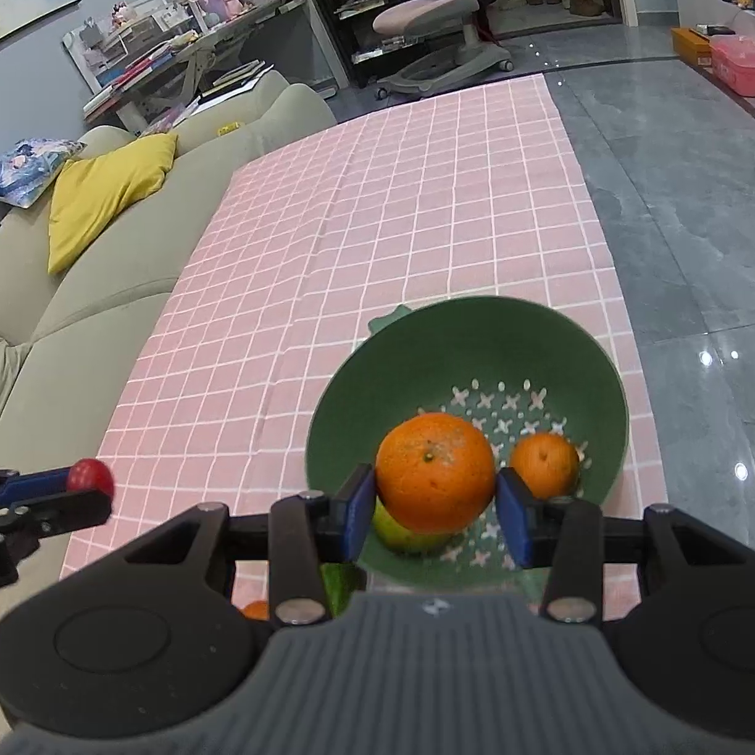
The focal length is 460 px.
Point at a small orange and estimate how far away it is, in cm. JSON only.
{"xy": [435, 466], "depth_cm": 13.1}
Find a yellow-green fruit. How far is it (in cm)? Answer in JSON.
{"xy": [414, 547], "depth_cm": 27.4}
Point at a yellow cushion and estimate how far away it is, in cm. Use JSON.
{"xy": [92, 190], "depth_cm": 98.5}
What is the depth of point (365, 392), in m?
0.332
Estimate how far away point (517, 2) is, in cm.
277.7
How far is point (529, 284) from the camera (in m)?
0.427
